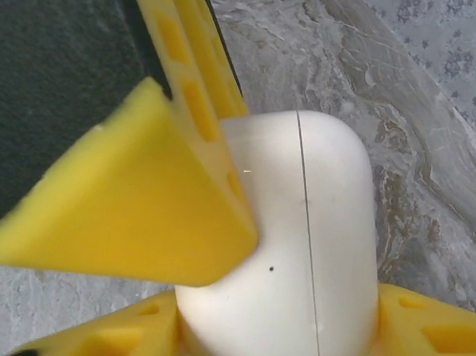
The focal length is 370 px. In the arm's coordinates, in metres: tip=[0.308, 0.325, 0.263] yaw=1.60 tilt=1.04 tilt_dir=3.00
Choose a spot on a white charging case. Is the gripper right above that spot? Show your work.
White charging case: at (290, 318)
Where the gripper would land: (279, 307)
Offset right in the image ≈ -0.003 m
Offset up in the image ≈ -0.006 m
Image right, in the arm's axes = (cos(yaw), sin(yaw)) = (cos(1.60), sin(1.60)) = (-0.029, 1.000)
Image up, in the arm's axes = (-sin(yaw), cos(yaw)) = (-1.000, -0.029)
Move = offset right × image right + offset up × image up = -0.003 × (-0.029, 1.000) + (-0.006) × (-1.000, -0.029) = (0.006, -0.003) m
Goal = tip + move = (0.308, 0.325) + (0.006, -0.003) = (0.314, 0.322) m
Distance to move = √(0.006² + (-0.003)²) = 0.007 m
Lined up (within 0.02 m)? 0.007 < 0.02, so yes
